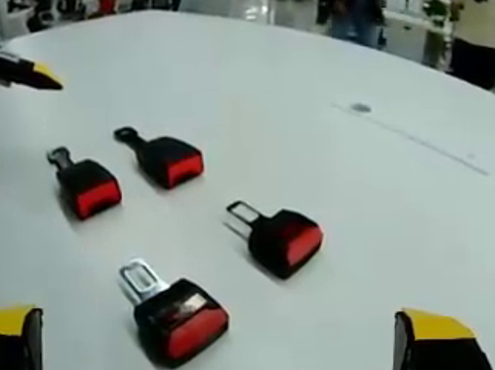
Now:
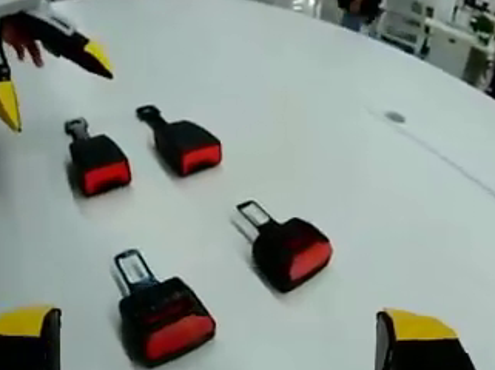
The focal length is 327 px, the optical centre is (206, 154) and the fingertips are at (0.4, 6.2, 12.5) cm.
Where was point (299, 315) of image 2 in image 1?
[301, 298]
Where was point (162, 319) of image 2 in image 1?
[178, 319]
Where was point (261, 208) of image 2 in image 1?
[249, 207]
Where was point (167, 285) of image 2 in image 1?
[175, 288]
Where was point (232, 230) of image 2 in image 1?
[225, 230]
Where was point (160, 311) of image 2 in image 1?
[174, 312]
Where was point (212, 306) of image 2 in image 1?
[221, 299]
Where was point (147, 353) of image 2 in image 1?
[168, 353]
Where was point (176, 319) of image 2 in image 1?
[191, 317]
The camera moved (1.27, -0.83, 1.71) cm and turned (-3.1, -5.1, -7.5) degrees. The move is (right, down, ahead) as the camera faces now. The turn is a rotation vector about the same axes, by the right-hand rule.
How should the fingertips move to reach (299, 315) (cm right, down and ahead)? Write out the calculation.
Same point in image 1: (301, 298)
Lens distortion: too large to triangulate
Depth by eye ≈ 20.9 cm
Right of the camera ≈ 6.8 cm
Down from the camera ≈ 11.6 cm
From the fingertips = (right, down, depth) - fingertips = (6.8, 11.6, 20.9) - (0.4, 6.2, 12.5) = (6.4, 5.4, 8.4) cm
Between the fingers? no
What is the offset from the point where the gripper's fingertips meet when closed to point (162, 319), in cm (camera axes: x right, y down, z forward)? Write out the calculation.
Same point in image 1: (178, 319)
Lens distortion: too large to triangulate
Depth by eye ≈ 17.4 cm
Right of the camera ≈ -2.6 cm
Down from the camera ≈ 9.7 cm
From the fingertips = (right, down, depth) - fingertips = (-2.6, 9.7, 17.4) - (0.4, 6.2, 12.5) = (-3.0, 3.5, 4.9) cm
Between the fingers? no
